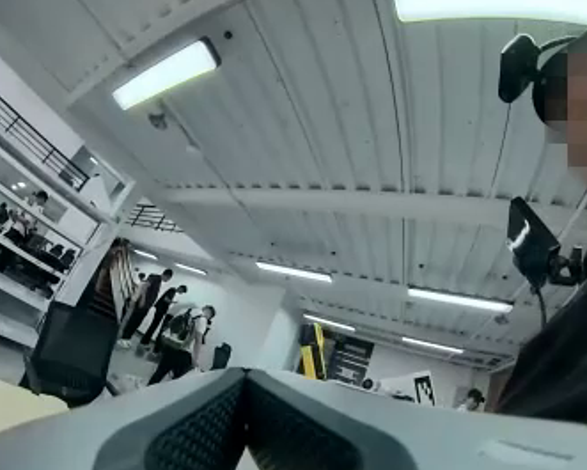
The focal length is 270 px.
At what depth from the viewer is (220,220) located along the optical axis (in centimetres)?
420.6

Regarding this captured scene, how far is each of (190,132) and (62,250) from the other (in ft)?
16.653

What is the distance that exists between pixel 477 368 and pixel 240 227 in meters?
6.097

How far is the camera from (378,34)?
1.315 meters

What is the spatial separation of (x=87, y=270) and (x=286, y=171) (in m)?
2.758

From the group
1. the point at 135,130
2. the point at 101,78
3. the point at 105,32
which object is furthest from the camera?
the point at 135,130

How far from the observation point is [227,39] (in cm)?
156.0

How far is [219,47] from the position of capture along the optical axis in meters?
1.621

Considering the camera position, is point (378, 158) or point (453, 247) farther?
point (453, 247)

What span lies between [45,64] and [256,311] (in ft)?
17.707

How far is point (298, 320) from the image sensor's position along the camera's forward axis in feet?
20.379

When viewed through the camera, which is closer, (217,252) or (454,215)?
(454,215)

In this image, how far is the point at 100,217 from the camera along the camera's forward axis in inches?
107.44

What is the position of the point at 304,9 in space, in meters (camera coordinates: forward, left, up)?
(1.293, -0.112, 1.290)

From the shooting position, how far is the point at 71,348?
1.096 m

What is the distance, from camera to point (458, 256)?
9.410 ft

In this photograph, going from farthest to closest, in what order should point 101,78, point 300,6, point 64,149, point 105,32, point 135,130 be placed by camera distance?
point 64,149 > point 135,130 > point 101,78 > point 105,32 > point 300,6

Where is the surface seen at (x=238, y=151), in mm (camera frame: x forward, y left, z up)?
(2613, 541, 855)

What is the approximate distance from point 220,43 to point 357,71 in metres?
0.951

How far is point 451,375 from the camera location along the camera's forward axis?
17.525 ft

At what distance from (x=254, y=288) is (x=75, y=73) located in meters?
4.959

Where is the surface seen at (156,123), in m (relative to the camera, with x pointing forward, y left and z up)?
(1.951, 1.112, 0.954)

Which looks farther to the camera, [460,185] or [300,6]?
[460,185]
